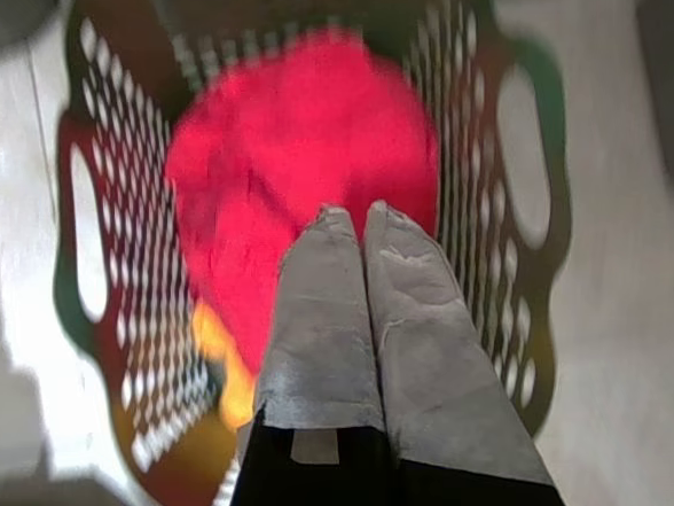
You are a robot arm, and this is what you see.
Q: Let me know the depth of the red clothes located at (296, 145). Use cm.
A: Approximately 60.4 cm
Q: depth from camera for the point at (98, 85)
Use cm.
A: Approximately 50.8 cm
Q: Can you tell if the point at (30, 76) is closer to the camera than the point at (436, 100)? (Y/N)
A: N
Q: What's the depth to the point at (406, 148)? Use cm.
A: Approximately 60.4 cm
Q: Checking: how far is the point at (369, 152) from my camera right now? Use cm.
A: Approximately 59.9 cm
Q: The point at (135, 51) or the point at (44, 484): which one is farther away from the camera?
A: The point at (44, 484)
